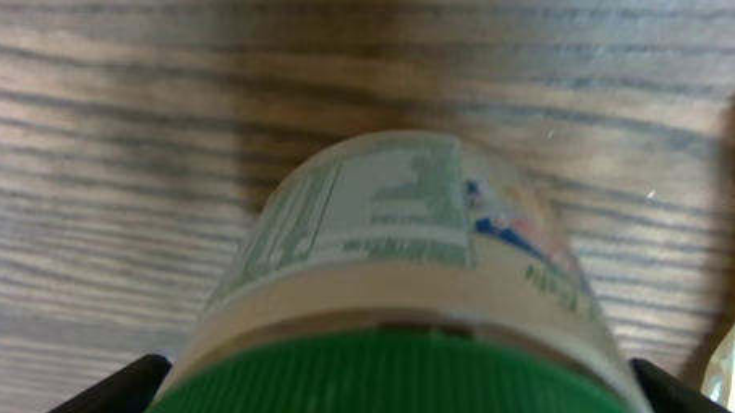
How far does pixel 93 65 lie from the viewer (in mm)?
105

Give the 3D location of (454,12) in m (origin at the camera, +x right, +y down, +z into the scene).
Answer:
(0.016, -0.035, 0.094)

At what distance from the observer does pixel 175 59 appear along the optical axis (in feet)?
0.338

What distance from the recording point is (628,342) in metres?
0.124

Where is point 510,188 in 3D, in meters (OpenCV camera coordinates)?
(0.026, -0.003, 0.095)

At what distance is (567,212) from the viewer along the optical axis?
0.110 metres

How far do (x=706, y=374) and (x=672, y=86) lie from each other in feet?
0.241

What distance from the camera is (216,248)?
0.122 metres

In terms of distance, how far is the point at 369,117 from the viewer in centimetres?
10.5

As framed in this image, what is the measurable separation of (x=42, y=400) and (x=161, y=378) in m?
0.087

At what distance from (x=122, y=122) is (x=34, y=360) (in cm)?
7.9

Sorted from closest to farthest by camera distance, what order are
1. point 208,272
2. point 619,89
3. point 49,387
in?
point 619,89, point 208,272, point 49,387

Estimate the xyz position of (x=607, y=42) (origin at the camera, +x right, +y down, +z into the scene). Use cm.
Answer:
(4.4, -3.0, 9.4)

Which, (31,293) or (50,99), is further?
(31,293)

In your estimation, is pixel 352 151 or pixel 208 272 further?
pixel 208 272

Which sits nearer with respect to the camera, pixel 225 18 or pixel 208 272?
pixel 225 18

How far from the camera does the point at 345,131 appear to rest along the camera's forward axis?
4.19 inches

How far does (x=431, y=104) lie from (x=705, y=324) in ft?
0.273

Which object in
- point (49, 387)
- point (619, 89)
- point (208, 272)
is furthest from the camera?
point (49, 387)

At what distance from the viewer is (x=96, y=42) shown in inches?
4.06

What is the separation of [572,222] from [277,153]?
64 millimetres

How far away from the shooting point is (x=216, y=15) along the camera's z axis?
0.099 meters
